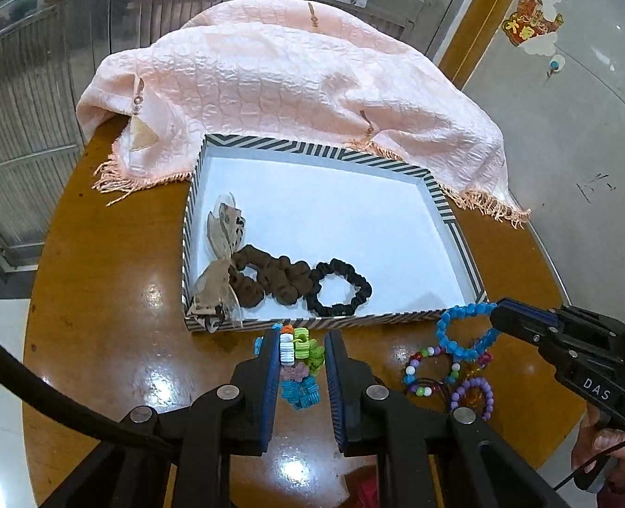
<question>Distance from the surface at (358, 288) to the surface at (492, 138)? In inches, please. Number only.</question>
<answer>15.4</answer>
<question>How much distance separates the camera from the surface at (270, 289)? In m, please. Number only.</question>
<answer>0.250</answer>
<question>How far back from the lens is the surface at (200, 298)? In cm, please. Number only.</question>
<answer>19.2</answer>
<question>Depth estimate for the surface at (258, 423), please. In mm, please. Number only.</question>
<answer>68</answer>
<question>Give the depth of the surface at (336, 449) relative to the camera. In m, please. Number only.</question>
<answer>0.203</answer>
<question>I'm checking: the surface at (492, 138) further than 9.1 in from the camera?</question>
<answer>Yep</answer>
